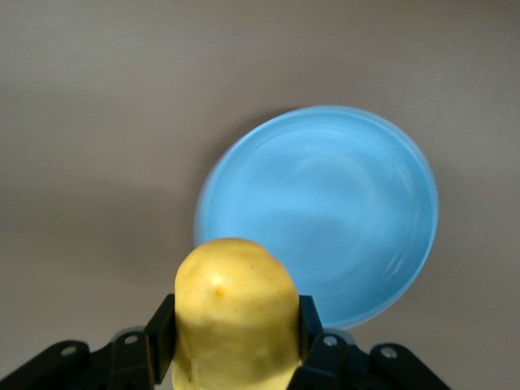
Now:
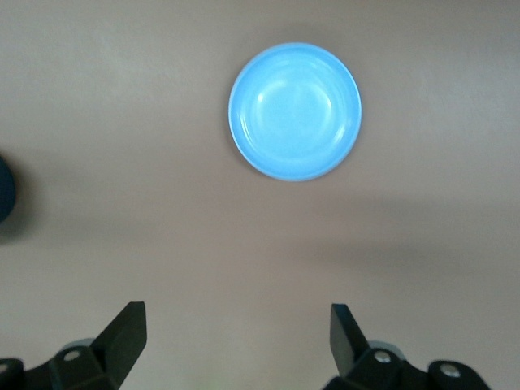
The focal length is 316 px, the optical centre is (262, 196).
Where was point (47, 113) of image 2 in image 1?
out of view
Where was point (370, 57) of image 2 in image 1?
[461, 135]
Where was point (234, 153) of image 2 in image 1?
hidden
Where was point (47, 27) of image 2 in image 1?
out of view
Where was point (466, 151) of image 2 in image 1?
out of view
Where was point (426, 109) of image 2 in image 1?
out of view
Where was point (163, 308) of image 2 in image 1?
out of view
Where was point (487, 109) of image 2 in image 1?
out of view
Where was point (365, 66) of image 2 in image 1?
[450, 149]
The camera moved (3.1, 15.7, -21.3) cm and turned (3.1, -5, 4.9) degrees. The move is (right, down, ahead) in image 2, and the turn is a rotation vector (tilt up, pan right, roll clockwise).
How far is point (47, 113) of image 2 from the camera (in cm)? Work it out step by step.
Same point in image 1: out of view, so can't triangulate
Estimated depth ≈ 50.7 cm
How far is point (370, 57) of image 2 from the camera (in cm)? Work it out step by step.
Same point in image 1: (461, 135)
Lens distortion: small
With the camera's turn undone = (461, 135) rotated by (-3.1, 5, -4.9) degrees = (494, 131)
Parallax in x = 494 - 370 = 124 px
Pixels from centre = 494 - 262 = 232 px
Depth = (focal length * move right - pixels from centre * move ahead) / parallax = (316 * 3.1 - 232 * (-21.3)) / 124 = (979.6 - (-4941.6)) / 124 = 5921.2 / 124 = 47.8 cm
